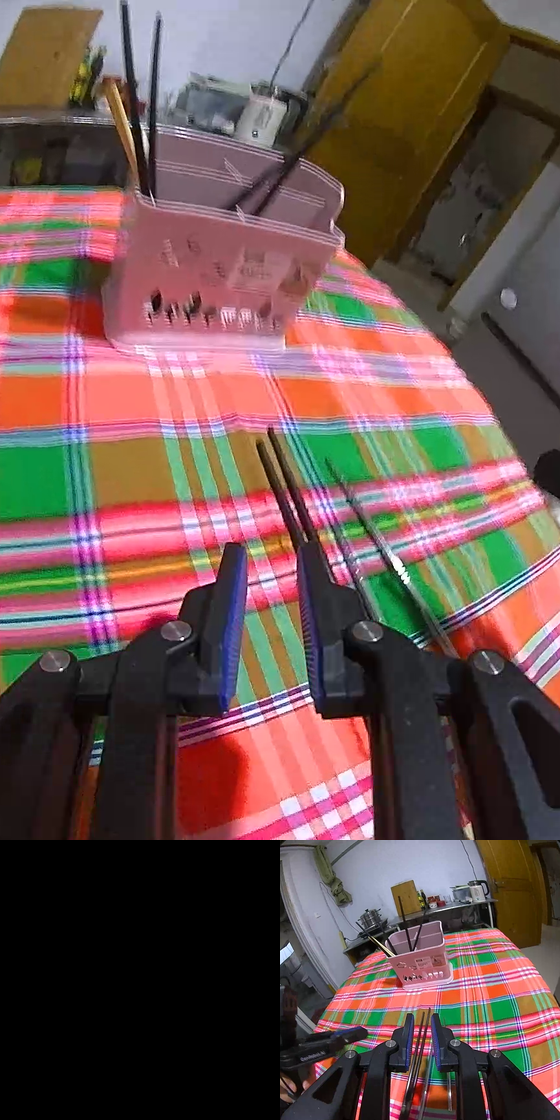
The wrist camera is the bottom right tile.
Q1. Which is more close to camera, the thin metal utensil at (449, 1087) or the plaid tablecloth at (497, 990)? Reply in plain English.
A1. Of the thin metal utensil at (449, 1087) and the plaid tablecloth at (497, 990), the shallower in depth is the thin metal utensil.

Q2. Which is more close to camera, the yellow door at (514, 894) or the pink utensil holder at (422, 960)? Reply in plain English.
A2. Of the yellow door at (514, 894) and the pink utensil holder at (422, 960), the shallower in depth is the pink utensil holder.

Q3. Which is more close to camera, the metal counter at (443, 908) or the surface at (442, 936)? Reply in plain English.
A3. Of the metal counter at (443, 908) and the surface at (442, 936), the shallower in depth is the surface at (442, 936).

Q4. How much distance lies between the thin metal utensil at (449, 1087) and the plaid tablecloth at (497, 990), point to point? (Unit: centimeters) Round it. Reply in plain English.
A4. The straight-line distance between the thin metal utensil at (449, 1087) and the plaid tablecloth at (497, 990) is 22 cm.

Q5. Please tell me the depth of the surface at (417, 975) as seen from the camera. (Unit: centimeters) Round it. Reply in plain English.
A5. The surface at (417, 975) sits 35 cm from the camera.

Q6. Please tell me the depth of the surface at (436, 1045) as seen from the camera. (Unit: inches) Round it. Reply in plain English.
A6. From where the picture was taken, the surface at (436, 1045) is about 3 in away.

